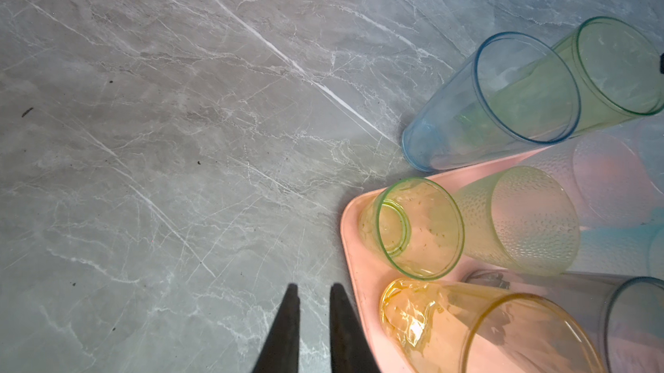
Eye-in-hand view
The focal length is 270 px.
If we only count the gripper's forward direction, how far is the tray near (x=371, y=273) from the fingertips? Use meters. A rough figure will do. 0.12 m.
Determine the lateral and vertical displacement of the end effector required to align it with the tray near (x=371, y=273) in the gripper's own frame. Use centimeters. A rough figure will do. Right: 5 cm; down: 14 cm.
